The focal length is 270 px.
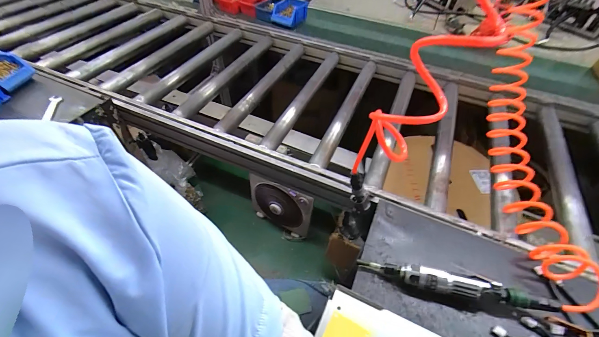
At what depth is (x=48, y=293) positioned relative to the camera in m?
0.14

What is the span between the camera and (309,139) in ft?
3.37

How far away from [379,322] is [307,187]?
34.3cm

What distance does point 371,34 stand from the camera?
3.739ft

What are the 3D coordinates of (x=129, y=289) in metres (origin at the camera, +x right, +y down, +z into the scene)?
(-0.100, 0.071, 0.158)

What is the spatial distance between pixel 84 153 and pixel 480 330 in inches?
22.38

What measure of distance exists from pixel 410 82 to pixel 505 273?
70.5 centimetres

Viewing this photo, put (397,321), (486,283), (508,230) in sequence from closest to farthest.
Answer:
(397,321) → (486,283) → (508,230)

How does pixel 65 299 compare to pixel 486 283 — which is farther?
pixel 486 283

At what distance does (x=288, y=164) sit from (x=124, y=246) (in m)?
0.51

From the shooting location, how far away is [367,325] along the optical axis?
38.8 cm

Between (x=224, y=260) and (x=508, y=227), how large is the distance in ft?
2.04

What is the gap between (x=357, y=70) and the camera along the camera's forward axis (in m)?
1.05

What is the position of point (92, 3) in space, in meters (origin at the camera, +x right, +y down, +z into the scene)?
(-0.994, -0.793, 1.294)

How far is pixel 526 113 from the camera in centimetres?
93.2

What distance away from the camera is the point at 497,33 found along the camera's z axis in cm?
103.4

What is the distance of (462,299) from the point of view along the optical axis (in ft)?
1.44

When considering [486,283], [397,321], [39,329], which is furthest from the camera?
[486,283]

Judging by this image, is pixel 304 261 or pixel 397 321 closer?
pixel 397 321

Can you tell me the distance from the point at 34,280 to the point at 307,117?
149.1 centimetres

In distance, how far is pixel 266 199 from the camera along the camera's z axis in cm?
122.2

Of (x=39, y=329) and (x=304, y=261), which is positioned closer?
(x=39, y=329)

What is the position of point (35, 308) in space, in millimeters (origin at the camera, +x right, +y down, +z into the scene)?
(-131, 69, 133)
